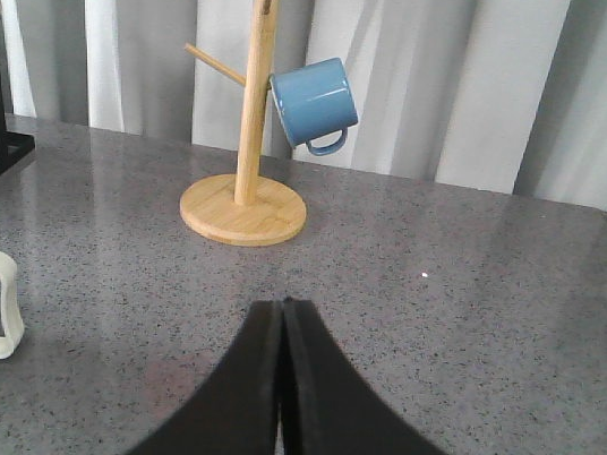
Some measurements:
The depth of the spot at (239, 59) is 0.681 metres.
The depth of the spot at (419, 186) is 0.684 metres.
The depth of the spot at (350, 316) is 0.459 metres.
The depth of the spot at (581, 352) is 0.461 metres.
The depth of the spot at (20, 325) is 0.368 metres.
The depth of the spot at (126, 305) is 0.433 metres.
